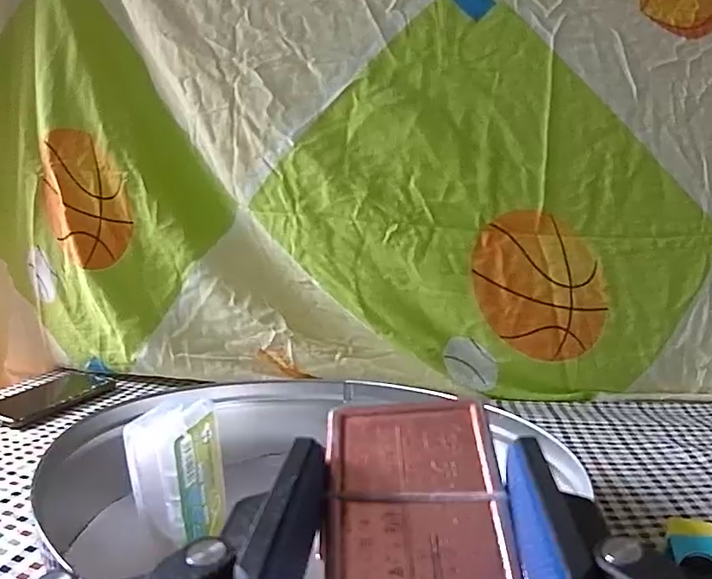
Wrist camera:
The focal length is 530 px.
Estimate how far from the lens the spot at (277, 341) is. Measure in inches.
22.3

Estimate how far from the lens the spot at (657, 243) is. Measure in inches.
19.9

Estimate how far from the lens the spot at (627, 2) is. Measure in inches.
19.1

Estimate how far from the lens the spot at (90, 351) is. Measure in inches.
22.1

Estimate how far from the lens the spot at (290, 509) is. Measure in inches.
3.6

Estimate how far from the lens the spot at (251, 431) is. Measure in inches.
14.2

